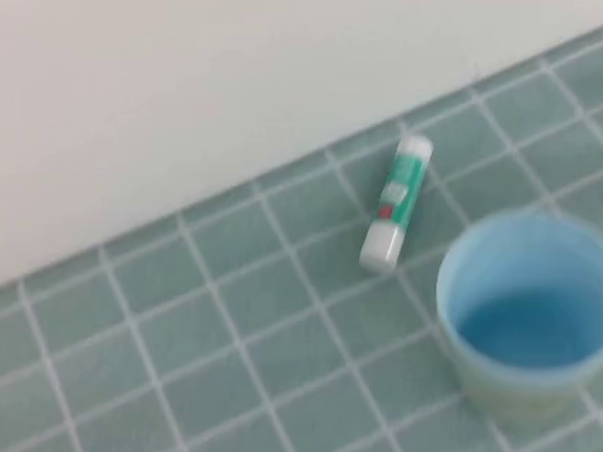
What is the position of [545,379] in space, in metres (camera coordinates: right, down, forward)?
(0.097, 0.062, 0.339)

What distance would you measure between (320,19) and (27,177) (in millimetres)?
168

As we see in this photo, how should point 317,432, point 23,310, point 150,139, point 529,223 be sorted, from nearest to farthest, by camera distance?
point 529,223 < point 317,432 < point 150,139 < point 23,310

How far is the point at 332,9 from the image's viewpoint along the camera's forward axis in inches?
17.40

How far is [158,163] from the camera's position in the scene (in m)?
0.485

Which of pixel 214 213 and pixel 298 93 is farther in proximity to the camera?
pixel 214 213

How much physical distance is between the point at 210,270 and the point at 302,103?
0.109 metres

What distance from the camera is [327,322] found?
1.548 ft

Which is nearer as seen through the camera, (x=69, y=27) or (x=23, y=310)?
(x=69, y=27)

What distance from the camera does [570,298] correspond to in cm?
38.9

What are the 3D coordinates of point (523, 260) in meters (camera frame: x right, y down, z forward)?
(0.101, 0.015, 0.387)

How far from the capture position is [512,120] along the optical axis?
524 mm

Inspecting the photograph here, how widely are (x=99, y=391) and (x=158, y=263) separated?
8.1 cm

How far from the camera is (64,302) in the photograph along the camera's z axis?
1.656 feet

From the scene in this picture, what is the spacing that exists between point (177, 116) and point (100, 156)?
4.5cm

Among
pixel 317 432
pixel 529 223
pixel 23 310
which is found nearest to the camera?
pixel 529 223

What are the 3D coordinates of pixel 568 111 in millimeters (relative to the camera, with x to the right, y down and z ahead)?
(162, -69, 521)

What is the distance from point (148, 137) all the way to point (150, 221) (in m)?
0.074

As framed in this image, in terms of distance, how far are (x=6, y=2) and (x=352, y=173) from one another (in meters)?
0.224

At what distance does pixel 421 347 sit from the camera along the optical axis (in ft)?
1.493

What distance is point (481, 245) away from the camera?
37.4 centimetres

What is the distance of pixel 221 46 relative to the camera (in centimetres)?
43.3
